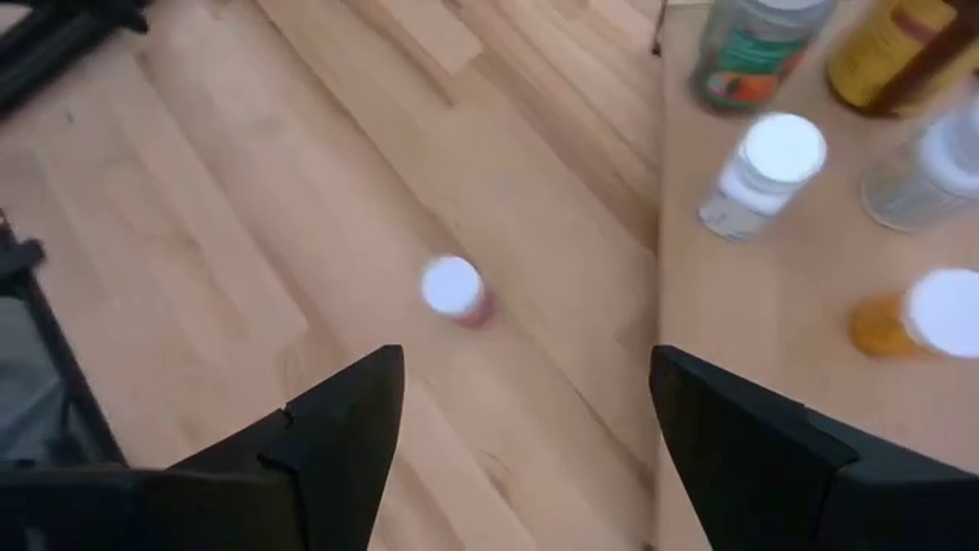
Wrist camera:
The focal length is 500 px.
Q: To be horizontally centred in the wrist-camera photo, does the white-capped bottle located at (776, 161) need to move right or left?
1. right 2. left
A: 2
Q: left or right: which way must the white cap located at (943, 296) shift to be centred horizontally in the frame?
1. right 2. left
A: 2
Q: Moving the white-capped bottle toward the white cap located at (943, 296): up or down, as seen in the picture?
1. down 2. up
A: 1
